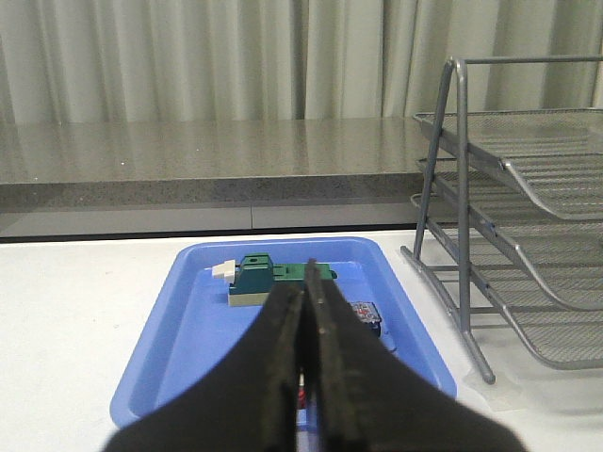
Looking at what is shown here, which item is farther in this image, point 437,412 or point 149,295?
point 149,295

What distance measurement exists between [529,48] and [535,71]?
63mm

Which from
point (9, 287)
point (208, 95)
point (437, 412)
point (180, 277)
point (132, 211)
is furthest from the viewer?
point (208, 95)

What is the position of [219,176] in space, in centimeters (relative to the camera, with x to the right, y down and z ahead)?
(-12.8, -4.4, 70.7)

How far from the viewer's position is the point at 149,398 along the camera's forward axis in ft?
1.231

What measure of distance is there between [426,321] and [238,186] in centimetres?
34.6

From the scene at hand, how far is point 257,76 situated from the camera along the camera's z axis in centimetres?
120.4

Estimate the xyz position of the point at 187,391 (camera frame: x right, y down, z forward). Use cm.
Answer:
(-1.7, 2.8, 7.0)

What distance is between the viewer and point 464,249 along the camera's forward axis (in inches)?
17.27

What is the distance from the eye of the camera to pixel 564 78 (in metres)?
1.251

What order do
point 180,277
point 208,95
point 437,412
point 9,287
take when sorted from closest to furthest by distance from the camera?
1. point 437,412
2. point 180,277
3. point 9,287
4. point 208,95

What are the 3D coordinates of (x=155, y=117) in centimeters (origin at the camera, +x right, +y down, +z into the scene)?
(-39.3, -23.6, 124.6)

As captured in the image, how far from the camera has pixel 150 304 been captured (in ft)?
1.766

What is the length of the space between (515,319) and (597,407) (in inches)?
3.78

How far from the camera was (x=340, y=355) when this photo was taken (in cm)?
7.7

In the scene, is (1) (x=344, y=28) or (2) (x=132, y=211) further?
(1) (x=344, y=28)

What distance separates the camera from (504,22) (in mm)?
1190

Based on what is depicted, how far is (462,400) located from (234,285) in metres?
0.256

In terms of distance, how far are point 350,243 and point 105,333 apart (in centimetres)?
31.7

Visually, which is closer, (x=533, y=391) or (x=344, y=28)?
(x=533, y=391)

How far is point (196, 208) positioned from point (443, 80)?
416 millimetres

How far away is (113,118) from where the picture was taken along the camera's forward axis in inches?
49.46

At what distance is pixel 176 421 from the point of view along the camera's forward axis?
0.061 metres
